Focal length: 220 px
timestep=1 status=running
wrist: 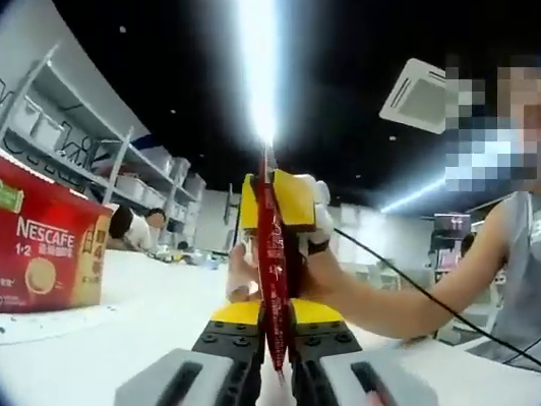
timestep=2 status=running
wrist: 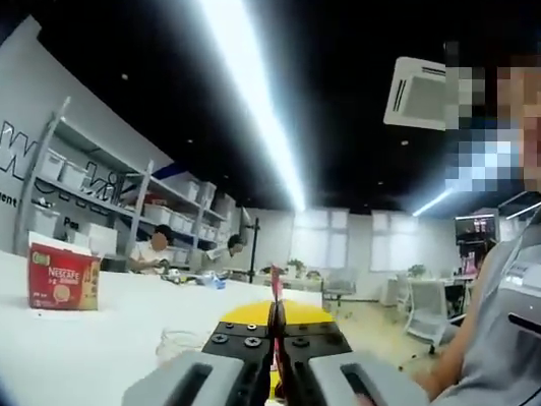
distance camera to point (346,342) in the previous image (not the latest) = 0.06 m.
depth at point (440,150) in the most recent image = 2.25 m.
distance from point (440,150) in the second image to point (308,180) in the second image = 2.46 m.
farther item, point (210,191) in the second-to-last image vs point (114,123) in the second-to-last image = Point (210,191) in the second-to-last image.
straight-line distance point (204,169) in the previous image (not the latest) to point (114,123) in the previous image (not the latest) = 2.47 m.
